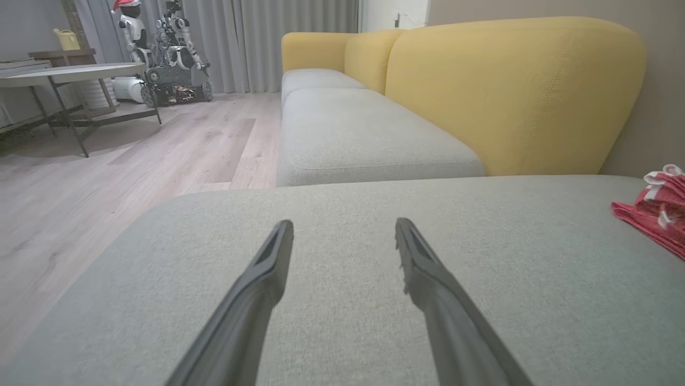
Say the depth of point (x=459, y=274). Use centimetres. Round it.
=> Measured from the camera, point (x=459, y=274) is 28 centimetres away.
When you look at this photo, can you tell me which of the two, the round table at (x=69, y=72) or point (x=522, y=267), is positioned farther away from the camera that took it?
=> Between the round table at (x=69, y=72) and point (x=522, y=267), the greater distance from the camera belongs to the round table at (x=69, y=72).
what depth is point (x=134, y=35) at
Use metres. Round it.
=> The range from the camera to point (x=134, y=35) is 2.62 metres.
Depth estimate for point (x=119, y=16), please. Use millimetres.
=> The camera is separated from point (x=119, y=16) by 2598 millimetres.
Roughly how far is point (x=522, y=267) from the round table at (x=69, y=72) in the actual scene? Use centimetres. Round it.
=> The vector from point (x=522, y=267) to the round table at (x=69, y=72) has a length of 217 centimetres.
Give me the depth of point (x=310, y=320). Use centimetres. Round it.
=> The distance between the lens and point (x=310, y=320) is 24 centimetres.
